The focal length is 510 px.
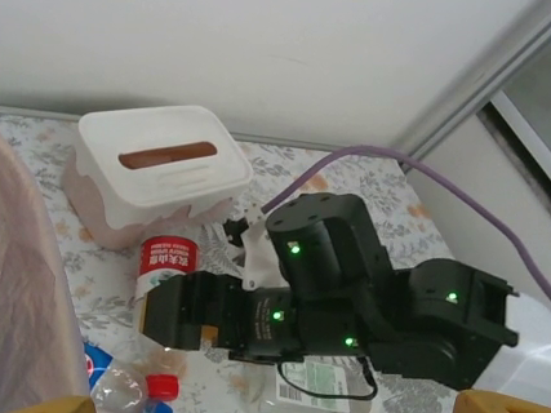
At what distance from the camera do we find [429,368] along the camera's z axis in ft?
1.07

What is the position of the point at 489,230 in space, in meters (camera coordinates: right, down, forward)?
(0.423, 0.048, 1.007)

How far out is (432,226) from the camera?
3.158 ft

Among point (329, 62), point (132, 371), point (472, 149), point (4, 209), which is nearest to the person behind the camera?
point (4, 209)

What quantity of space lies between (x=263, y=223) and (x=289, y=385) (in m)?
0.18

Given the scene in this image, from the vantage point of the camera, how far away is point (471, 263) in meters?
1.03

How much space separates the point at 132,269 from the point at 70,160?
0.13 metres

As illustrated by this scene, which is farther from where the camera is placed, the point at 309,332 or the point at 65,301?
the point at 309,332

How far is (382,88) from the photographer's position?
919 millimetres

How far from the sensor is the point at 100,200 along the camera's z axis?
1.645 feet

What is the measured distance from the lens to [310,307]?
0.37 m

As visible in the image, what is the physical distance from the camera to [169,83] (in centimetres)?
70.5

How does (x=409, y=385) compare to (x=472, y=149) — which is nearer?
(x=409, y=385)

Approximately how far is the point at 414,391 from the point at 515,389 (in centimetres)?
37.3

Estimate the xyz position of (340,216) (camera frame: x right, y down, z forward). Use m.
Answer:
(0.042, 0.007, 0.334)

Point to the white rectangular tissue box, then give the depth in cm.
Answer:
(160, 165), 53.9 cm

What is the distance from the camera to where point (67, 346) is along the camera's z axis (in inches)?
5.90

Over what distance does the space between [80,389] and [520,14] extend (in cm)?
98.4
